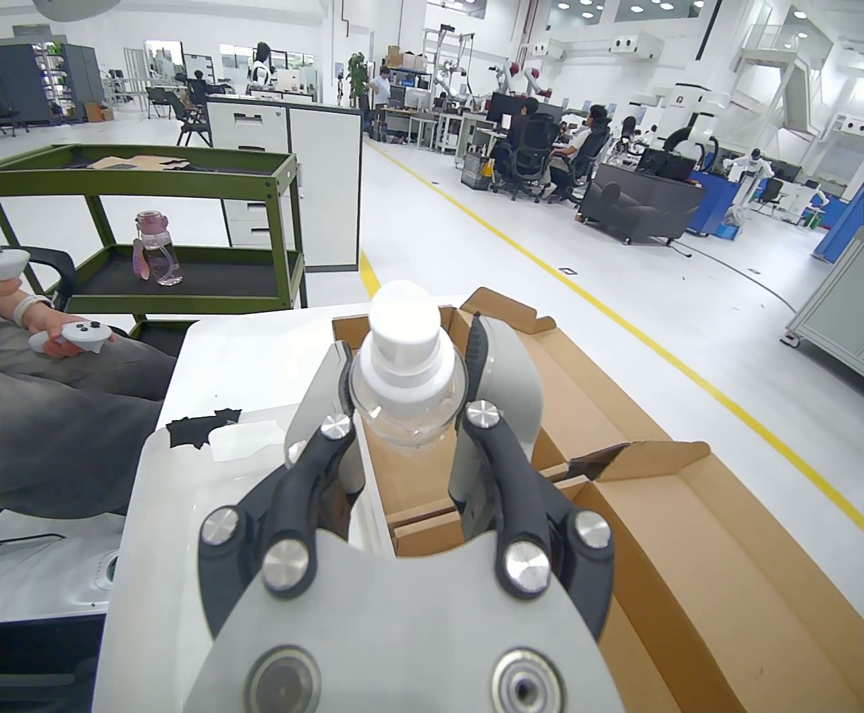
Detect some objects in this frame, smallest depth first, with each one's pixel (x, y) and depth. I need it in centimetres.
brown cardboard box: [715, 607]; 25.6 cm
pink water bottle: [154, 254]; 95.0 cm
green utility cart: [226, 280]; 103.7 cm
white filing cabinet: [325, 141]; 170.9 cm
black office chair: [629, 124]; 309.0 cm
black office chair: [582, 165]; 386.6 cm
black office chair: [526, 165]; 393.4 cm
brown cardboard box: [94, 111]; 468.6 cm
green potted plant: [358, 70]; 531.2 cm
brown cardboard box: [394, 57]; 556.7 cm

